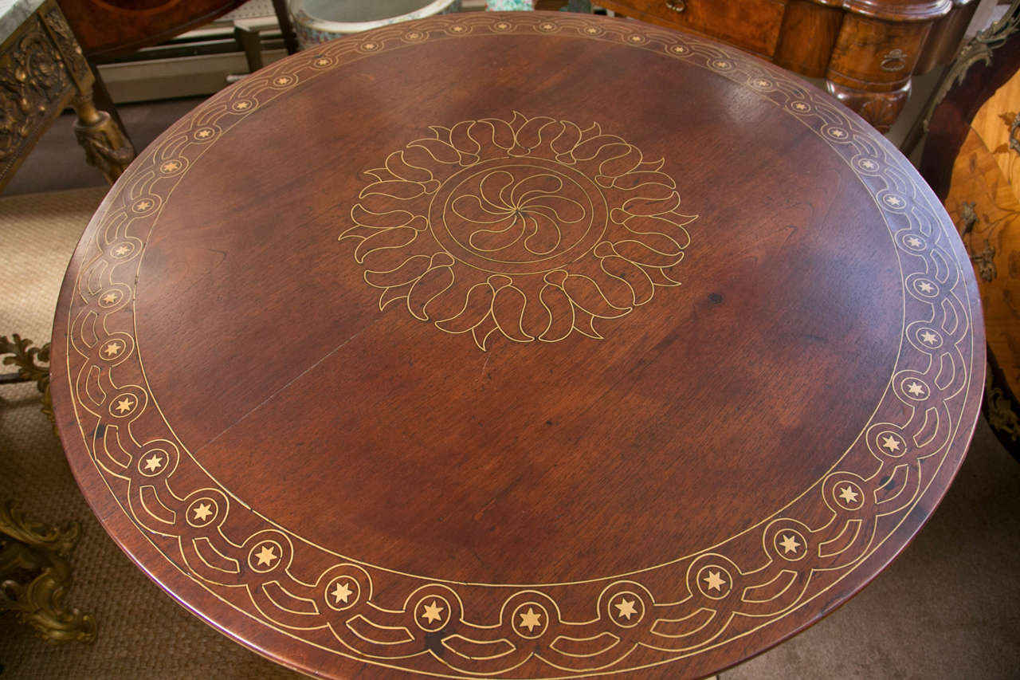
What's the range from the camera to the turned wooden leg at x=101, y=139? Measure in m. A rough figure will do. -> 1.6 m
In this image, is the turned wooden leg at x=101, y=139 narrower than 0.09 m? Write 1 for yes and 0 for no. -> 1
